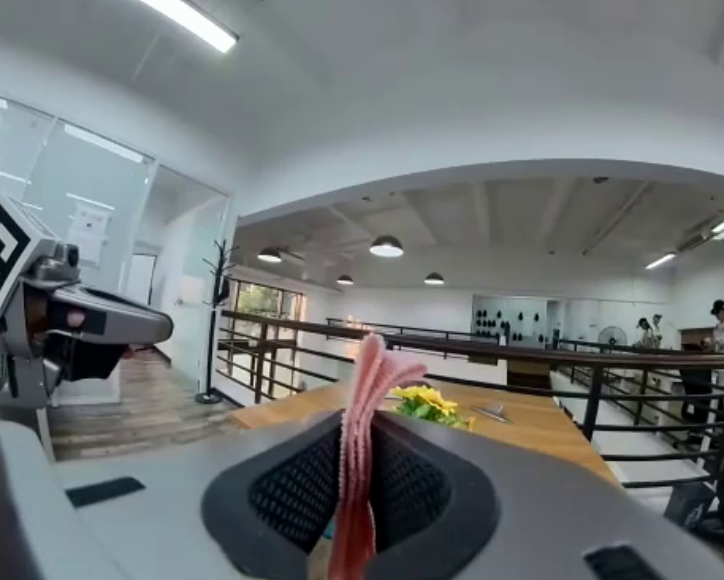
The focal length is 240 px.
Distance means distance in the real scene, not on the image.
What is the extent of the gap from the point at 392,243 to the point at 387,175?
5.664 ft

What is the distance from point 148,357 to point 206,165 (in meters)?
3.141

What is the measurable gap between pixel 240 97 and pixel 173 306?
2932mm

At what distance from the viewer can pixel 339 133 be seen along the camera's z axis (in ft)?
6.924

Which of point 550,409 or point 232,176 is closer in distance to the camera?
point 550,409

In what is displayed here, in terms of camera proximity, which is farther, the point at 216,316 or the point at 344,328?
the point at 216,316

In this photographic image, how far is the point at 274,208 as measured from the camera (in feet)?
7.839

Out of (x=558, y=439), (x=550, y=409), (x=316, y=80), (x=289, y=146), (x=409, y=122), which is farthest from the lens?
(x=289, y=146)

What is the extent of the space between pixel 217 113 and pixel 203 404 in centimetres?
333.5

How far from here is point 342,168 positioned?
198.6cm

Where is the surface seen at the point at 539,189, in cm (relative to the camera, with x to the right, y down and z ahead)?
(298.8, -171.8, 336.8)

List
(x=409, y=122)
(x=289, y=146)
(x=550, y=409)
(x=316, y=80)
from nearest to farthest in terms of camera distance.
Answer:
(x=550, y=409), (x=409, y=122), (x=316, y=80), (x=289, y=146)

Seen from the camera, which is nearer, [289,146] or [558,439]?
[558,439]

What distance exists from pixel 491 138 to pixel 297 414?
6.253 ft

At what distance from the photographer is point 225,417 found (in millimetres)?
1921

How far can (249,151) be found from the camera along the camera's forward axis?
2705mm

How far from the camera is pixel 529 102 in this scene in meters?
1.266

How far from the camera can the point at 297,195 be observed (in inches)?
87.12

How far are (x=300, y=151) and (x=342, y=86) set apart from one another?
2.822ft

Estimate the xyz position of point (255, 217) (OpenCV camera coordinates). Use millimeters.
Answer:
(-1263, -867, 2675)

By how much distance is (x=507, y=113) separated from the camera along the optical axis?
4.389 ft

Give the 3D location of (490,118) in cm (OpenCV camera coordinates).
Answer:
(91.5, -123.6, 139.8)

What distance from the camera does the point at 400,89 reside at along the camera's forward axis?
1.864 meters
